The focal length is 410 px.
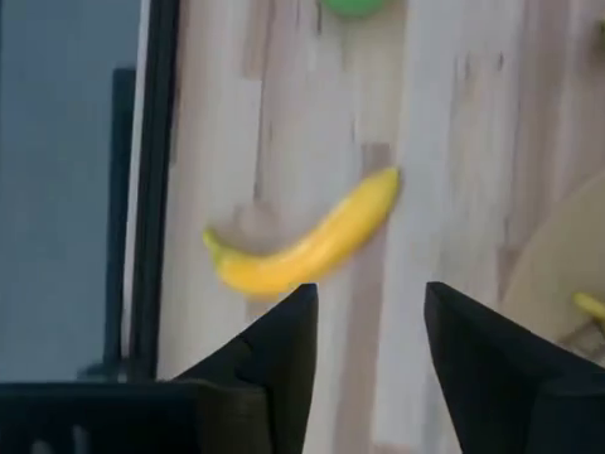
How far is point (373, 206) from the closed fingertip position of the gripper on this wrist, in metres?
0.23

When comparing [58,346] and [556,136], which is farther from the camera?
[58,346]

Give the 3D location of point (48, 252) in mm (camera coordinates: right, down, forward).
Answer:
(-969, 99, 1626)

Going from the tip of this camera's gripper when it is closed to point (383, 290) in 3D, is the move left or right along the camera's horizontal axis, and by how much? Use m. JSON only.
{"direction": "right", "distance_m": 0.055}

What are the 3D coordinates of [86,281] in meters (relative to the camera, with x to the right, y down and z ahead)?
(-0.799, 0.204, 1.568)

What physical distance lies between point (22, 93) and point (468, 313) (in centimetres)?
201.4

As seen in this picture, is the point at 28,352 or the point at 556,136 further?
the point at 28,352

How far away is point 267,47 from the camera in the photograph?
39.4 cm

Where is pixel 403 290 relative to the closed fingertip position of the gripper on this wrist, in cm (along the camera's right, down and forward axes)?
(7.2, 3.6, 24.8)

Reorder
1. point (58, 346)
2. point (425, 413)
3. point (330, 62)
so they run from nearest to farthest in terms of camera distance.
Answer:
point (425, 413)
point (330, 62)
point (58, 346)

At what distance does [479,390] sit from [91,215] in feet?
5.55

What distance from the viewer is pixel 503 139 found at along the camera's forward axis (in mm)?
330

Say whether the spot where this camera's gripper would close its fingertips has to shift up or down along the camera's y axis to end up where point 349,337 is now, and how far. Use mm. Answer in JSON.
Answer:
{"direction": "down", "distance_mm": 81}

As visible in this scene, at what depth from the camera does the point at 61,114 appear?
160.4 cm

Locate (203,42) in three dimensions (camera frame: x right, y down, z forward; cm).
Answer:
(-9.8, -18.4, 41.5)

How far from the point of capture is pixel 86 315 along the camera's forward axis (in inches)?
61.77

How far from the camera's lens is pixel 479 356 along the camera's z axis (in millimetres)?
72

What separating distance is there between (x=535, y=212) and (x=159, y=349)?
15.09 inches

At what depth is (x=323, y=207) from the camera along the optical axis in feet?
1.24

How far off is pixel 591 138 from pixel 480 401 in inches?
12.83

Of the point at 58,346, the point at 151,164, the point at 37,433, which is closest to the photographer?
the point at 37,433

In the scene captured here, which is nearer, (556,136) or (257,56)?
(556,136)

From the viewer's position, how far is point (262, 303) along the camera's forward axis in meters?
0.40

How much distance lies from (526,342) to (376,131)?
0.31m

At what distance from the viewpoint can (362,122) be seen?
367mm

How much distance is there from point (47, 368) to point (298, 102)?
67.68 inches

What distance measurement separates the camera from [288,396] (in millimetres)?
71
